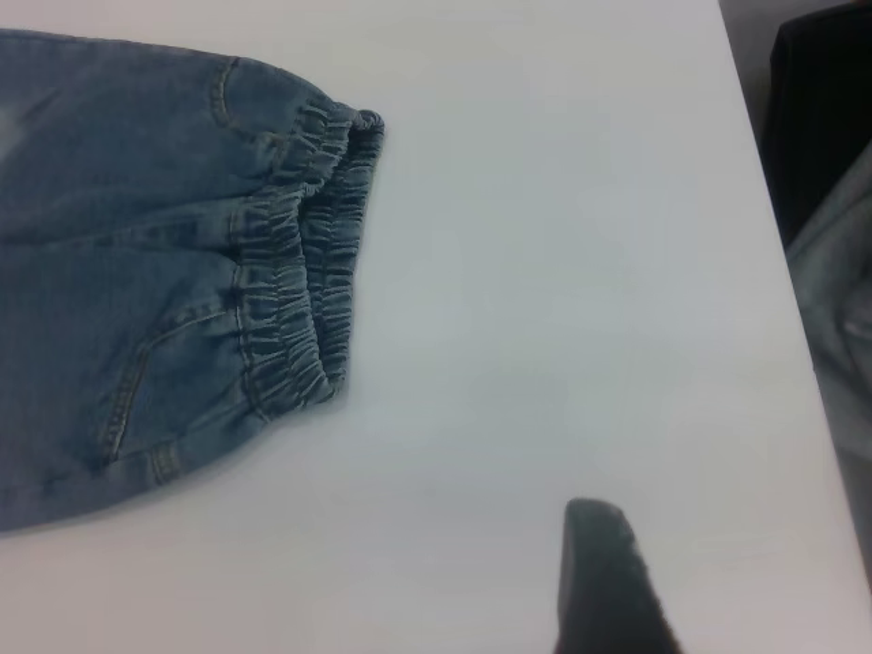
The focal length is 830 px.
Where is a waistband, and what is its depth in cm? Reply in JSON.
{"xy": [307, 260], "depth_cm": 50.1}
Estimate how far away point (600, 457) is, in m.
0.425
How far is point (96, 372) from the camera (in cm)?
46.8
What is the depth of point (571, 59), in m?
0.581
